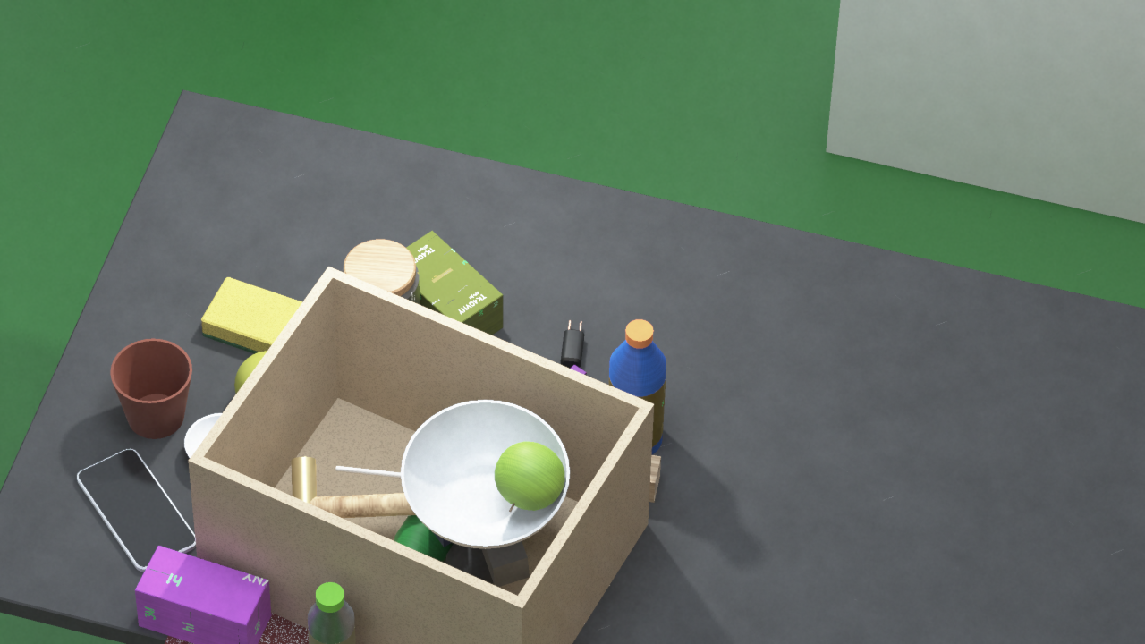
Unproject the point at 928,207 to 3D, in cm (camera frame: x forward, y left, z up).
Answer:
(611.3, -50.3, 16.3)

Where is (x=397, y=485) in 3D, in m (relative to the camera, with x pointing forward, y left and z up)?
(4.815, 0.195, -0.182)

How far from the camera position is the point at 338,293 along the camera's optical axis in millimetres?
4736

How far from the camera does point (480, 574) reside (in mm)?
4685

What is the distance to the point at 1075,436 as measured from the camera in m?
4.877

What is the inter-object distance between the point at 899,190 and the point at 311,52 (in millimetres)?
880

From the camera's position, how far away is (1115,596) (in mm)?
4742

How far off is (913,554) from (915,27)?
1.325 meters

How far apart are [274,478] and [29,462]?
279 mm

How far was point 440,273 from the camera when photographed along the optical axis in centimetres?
493.0

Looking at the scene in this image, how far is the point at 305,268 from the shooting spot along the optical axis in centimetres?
501.0

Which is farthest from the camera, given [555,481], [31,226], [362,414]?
[31,226]

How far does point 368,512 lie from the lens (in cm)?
470.9

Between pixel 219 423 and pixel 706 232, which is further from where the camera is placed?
pixel 706 232

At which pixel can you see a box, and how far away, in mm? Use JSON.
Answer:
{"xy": [201, 600], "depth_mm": 4634}

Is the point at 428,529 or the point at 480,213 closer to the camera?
the point at 428,529

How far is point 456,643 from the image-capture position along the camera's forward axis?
14.984 ft

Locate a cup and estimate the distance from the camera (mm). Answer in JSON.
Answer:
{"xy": [152, 385], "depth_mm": 4879}

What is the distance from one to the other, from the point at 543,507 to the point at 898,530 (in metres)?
0.442
